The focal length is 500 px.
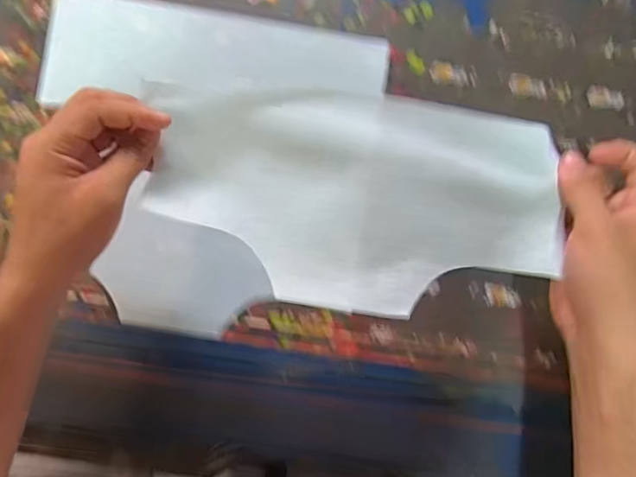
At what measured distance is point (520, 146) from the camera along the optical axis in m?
0.36

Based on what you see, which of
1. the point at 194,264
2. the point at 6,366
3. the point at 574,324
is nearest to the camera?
the point at 6,366

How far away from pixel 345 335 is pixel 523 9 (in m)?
0.35

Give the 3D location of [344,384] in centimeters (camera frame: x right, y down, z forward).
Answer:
(2.4, 13.2, 45.5)

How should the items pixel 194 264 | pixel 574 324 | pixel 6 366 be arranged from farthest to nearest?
pixel 194 264 > pixel 574 324 > pixel 6 366

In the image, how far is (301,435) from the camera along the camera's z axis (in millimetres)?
458

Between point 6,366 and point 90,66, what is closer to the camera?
point 6,366

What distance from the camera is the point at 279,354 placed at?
0.46 metres

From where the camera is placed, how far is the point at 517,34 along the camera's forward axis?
0.48 metres

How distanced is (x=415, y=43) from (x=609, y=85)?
18.8cm

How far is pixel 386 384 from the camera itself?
0.46 meters

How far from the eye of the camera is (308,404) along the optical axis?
459 mm

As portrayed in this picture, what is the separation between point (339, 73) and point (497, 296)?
0.25 meters

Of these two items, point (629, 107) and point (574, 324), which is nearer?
point (574, 324)

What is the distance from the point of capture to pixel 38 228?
1.015 ft

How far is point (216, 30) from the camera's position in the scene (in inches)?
18.57

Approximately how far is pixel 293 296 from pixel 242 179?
9.1 centimetres

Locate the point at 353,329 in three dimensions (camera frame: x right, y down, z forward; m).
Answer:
(0.032, 0.082, 0.455)

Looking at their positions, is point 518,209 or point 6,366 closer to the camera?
point 6,366

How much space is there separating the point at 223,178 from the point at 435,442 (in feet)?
1.00

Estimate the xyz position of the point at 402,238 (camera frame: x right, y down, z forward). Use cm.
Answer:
(5.7, 0.0, 34.3)

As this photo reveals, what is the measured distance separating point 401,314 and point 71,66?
37.1cm

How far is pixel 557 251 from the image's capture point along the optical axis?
35.6cm
